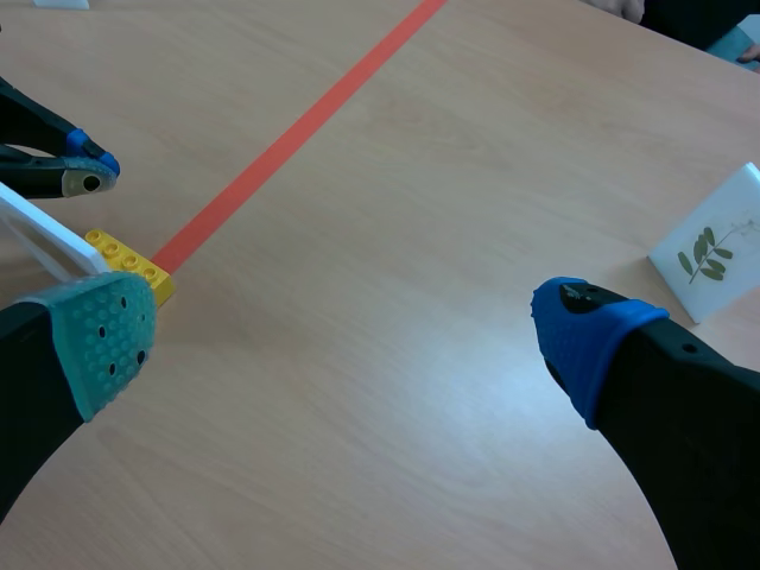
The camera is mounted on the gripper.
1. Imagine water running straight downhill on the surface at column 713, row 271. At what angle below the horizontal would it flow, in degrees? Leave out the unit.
84
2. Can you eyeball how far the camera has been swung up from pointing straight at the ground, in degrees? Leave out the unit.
28
